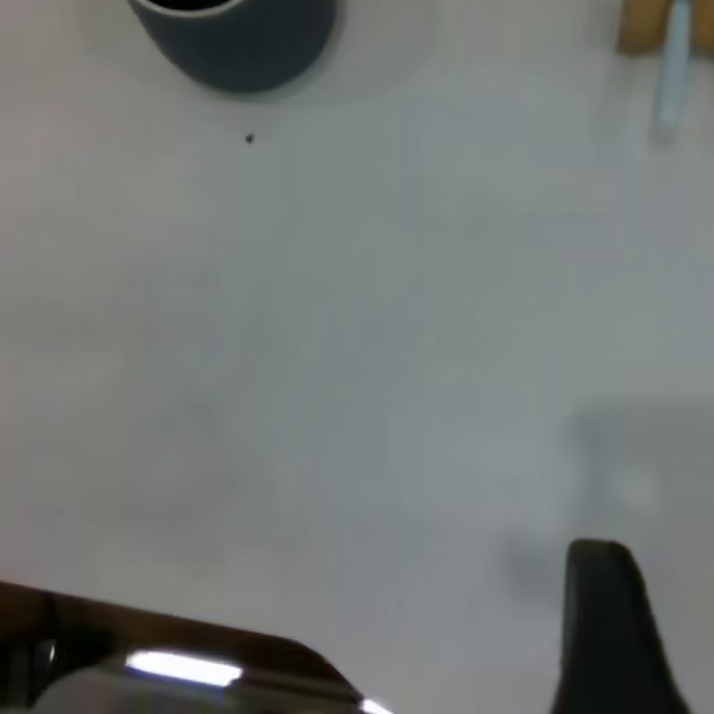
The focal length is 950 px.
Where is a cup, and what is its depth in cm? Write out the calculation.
Pixel: (236, 28)
Edge pixels: (146, 29), (332, 29)
Apparent span = 332 - 146 = 186 px
True span ~ 8.9 cm
Distance = focal length * true span / apparent span = 950 * 8.9 / 186 = 45.5 cm
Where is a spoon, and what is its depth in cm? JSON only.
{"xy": [675, 58], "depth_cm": 45.3}
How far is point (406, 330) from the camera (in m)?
0.475
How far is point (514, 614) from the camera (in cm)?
45.2
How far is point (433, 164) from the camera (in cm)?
48.5
